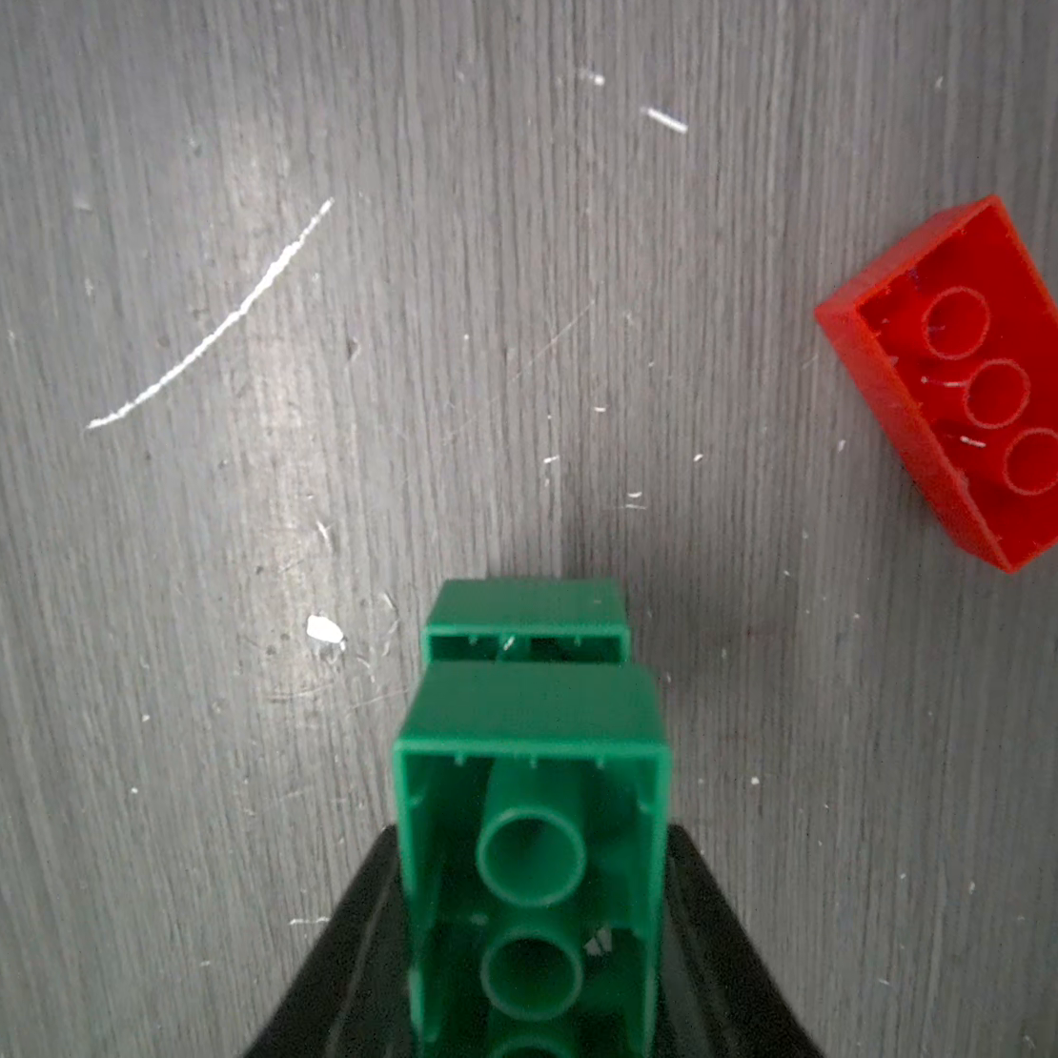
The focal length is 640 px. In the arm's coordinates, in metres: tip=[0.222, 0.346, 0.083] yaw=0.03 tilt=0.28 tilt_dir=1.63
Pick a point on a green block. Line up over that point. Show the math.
Green block: pixel (531, 707)
Where the gripper would land: (553, 856)
Offset right in the picture ~ -0.002 m
Offset up in the picture ~ 0.028 m
Picture right, in the arm's axes = (cos(yaw), sin(yaw)) = (cos(0.03), sin(0.03)) = (1.000, 0.030)
Picture up, in the arm's axes = (-sin(yaw), cos(yaw)) = (-0.030, 1.000)
Move = offset right * picture right + offset up * picture up = -0.002 * (1.000, 0.030) + 0.028 * (-0.030, 1.000) = (-0.003, 0.028) m
New position = tip + move = (0.222, 0.346) + (-0.003, 0.028) = (0.219, 0.374) m
Distance to move = sqrt((-0.003)**2 + 0.028**2) = 0.028 m
Lined up already (within 0.02 m)? 0.028 >= 0.02, so no
